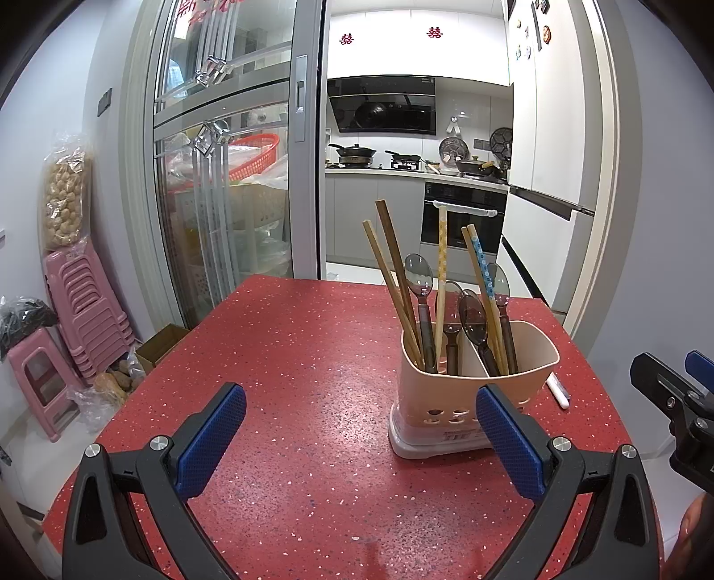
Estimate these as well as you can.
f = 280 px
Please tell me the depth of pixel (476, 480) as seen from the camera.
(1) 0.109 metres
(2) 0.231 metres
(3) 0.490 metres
2
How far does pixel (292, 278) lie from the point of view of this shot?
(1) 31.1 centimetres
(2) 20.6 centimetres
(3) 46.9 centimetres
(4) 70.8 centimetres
4
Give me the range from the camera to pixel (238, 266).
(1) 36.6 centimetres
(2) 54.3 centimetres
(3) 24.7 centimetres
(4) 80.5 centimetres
4
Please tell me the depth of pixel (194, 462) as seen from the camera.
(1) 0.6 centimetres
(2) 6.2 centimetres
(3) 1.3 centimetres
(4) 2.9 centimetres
2
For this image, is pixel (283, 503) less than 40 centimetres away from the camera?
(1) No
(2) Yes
2
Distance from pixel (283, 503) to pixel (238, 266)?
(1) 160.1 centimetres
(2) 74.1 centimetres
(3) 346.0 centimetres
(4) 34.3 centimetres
2
